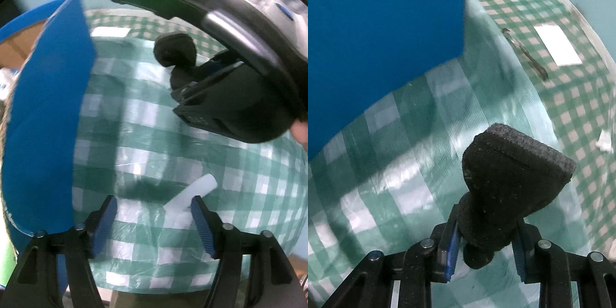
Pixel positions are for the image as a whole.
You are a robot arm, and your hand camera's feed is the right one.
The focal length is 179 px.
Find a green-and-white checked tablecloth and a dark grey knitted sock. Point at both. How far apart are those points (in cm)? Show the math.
Green-and-white checked tablecloth: pixel (400, 158), depth ≈ 12.0 cm
Dark grey knitted sock: pixel (510, 181), depth ≈ 7.5 cm
Offset across the image ≈ 7.4 cm
Depth offset = 12.0 - 7.5 = 4.5 cm
Straight-line distance = √(offset across the image² + depth offset²) = √(7.4² + 4.5²) = 8.7 cm
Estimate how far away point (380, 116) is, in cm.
11.7
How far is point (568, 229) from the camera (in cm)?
13.4
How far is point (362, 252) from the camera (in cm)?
11.6
